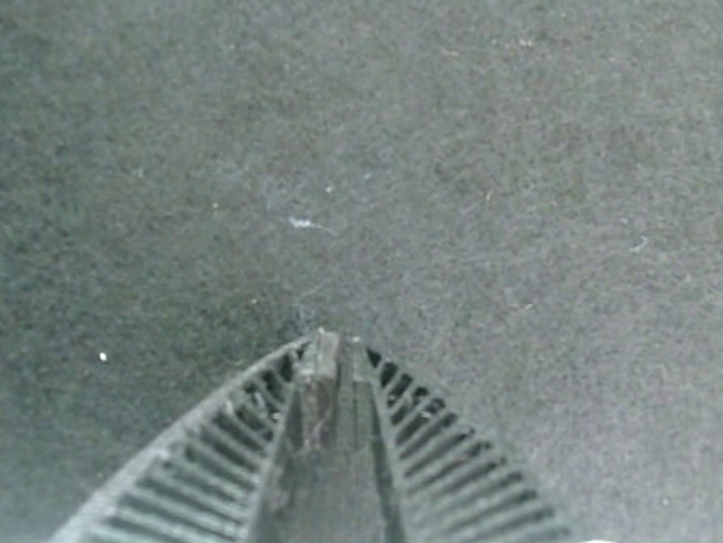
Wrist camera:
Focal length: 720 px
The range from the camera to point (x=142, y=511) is 9.0cm.
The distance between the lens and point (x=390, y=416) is 10.8cm.
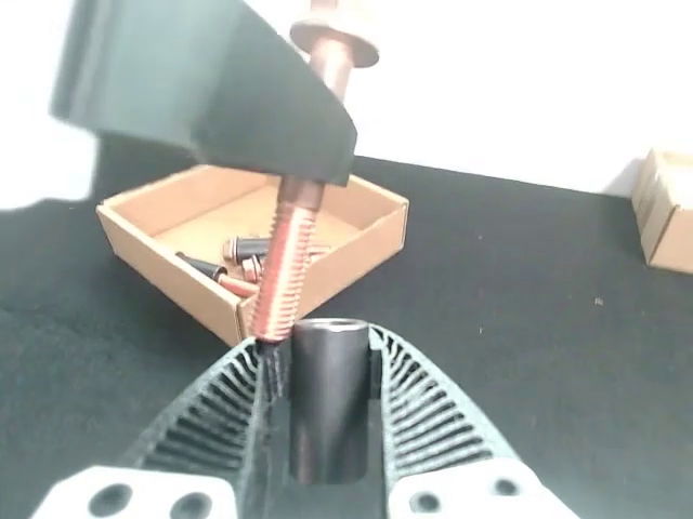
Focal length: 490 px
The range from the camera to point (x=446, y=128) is 47.2cm.
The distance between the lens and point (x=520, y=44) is 41.2cm.
